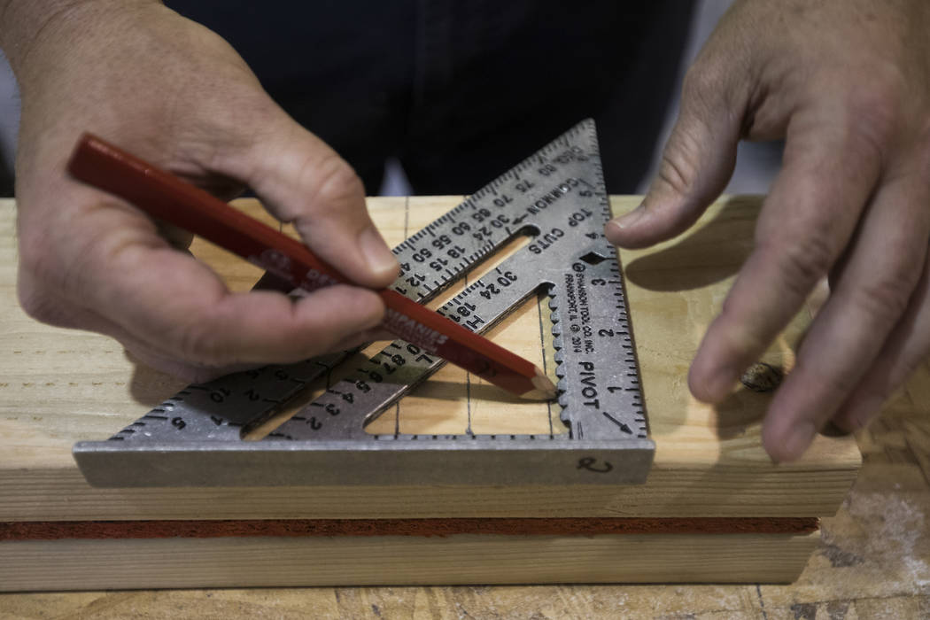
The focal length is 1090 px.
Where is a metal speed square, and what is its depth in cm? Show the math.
Pixel: (393, 371)
Opposite edges: (91, 483), (621, 282)
Apparent size = √((621 - 91)² + (483 - 282)²) = 567 px
Real size ≈ 16.8 cm
Depth = focal length · real size / apparent size = 1090 · 16.8 / 567 = 32.3 cm
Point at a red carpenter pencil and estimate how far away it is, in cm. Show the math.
Pixel: (295, 260)
Opposite edges: (75, 149), (552, 394)
Apparent size = √((552 - 75)² + (394 - 149)²) = 536 px
Real size ≈ 14.0 cm
Depth = focal length · real size / apparent size = 1090 · 14.0 / 536 = 28.5 cm
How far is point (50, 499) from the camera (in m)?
0.328
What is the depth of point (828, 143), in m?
0.300
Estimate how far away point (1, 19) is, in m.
0.345
